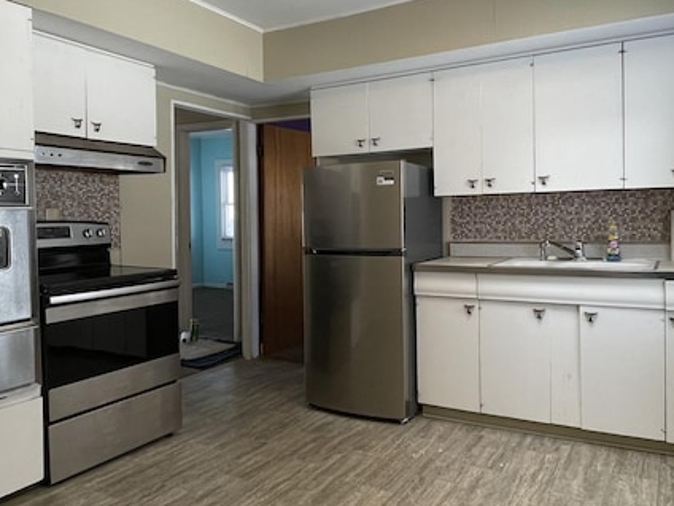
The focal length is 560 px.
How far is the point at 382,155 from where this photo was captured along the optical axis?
3.99 m

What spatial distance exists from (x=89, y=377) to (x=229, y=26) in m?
2.24

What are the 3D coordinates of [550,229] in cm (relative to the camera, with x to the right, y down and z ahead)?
(137, -15, 352)

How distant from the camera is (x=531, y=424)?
3125mm

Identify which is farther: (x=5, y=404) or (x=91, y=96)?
(x=91, y=96)

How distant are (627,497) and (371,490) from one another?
111 centimetres

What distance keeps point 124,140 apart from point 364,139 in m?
1.51

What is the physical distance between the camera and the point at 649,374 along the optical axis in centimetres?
275

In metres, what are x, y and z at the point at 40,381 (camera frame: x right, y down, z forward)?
(-1.33, 0.58, 2.65)

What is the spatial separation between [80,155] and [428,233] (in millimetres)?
2065

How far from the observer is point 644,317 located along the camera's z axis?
2741mm

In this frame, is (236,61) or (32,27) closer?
(32,27)

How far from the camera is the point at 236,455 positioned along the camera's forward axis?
3.01 m

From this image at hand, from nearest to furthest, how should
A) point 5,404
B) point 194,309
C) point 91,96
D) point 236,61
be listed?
1. point 5,404
2. point 91,96
3. point 236,61
4. point 194,309

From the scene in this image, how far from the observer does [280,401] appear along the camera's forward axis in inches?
152

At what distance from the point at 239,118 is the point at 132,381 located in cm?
253

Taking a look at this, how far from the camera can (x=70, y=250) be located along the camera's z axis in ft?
10.5

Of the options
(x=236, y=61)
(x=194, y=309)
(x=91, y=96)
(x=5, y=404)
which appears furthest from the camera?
(x=194, y=309)

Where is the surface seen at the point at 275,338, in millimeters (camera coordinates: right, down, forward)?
(-541, 761, 5124)

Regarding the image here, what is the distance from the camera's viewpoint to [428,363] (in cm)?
343

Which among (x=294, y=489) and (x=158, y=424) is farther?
(x=158, y=424)

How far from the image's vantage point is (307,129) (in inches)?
233

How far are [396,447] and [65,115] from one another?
246 cm
